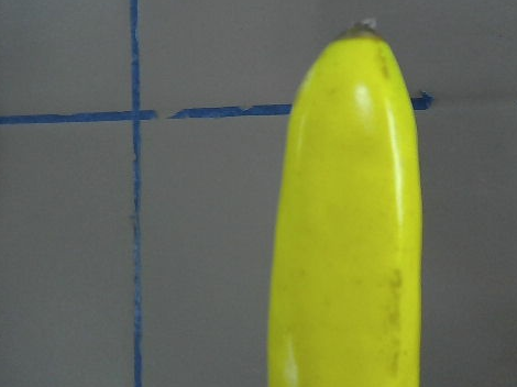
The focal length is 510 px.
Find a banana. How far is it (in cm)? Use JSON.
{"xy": [343, 341], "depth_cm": 11.7}
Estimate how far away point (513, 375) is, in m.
0.411
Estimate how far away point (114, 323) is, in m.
0.573
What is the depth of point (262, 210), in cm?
49.9
